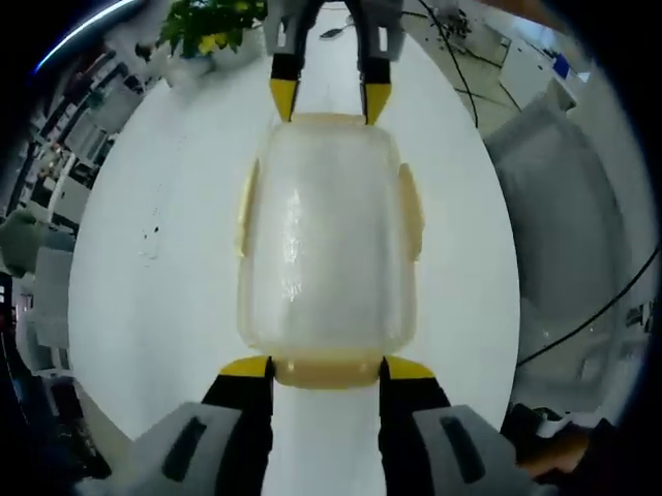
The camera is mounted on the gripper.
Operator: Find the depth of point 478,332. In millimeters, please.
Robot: 215
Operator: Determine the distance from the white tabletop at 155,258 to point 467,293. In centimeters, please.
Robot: 47.9
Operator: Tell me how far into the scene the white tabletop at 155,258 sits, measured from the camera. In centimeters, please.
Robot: 29.4
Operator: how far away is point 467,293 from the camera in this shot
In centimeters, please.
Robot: 22.8
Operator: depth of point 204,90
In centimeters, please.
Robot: 41.9
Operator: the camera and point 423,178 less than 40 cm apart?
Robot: Yes.
